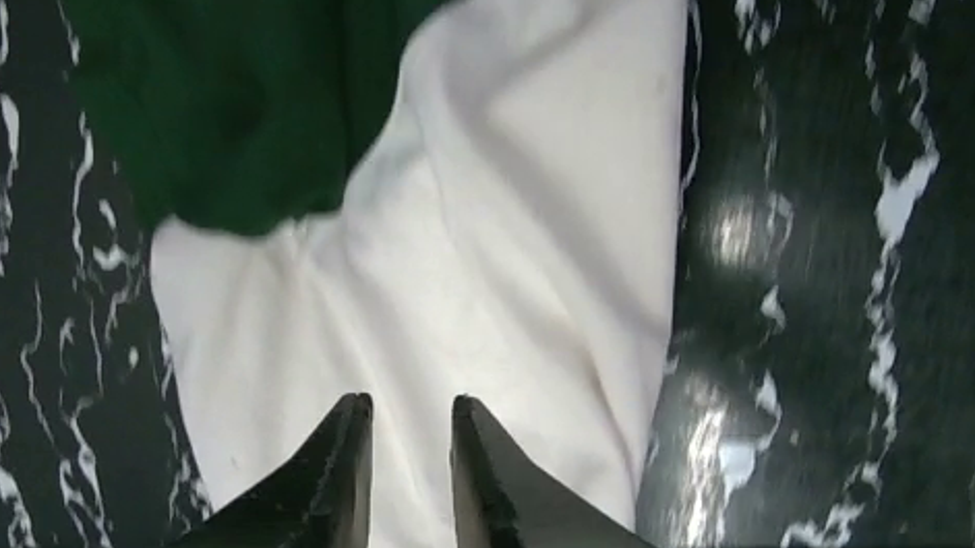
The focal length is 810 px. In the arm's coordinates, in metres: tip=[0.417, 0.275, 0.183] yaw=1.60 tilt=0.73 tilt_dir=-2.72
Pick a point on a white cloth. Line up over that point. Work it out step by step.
White cloth: pixel (493, 265)
Going straight down, the gripper lands at: (552, 279)
Error right in the picture ≈ -0.023 m
Error up in the picture ≈ 0.004 m
Picture right, in the arm's axes = (cos(yaw), sin(yaw)) = (cos(1.60), sin(1.60)) = (-0.029, 1.000)
Picture up, in the arm's axes = (-sin(yaw), cos(yaw)) = (-1.000, -0.029)
Move = error right × picture right + error up × picture up = -0.023 × (-0.029, 1.000) + 0.004 × (-1.000, -0.029) = (-0.003, -0.023) m
Target = tip + move = (0.417, 0.275) + (-0.003, -0.023) = (0.414, 0.252) m
Distance to move = √((-0.003)² + (-0.023)²) = 0.023 m
Already lined up (within 0.02 m)? 0.023 ≥ 0.02, so no
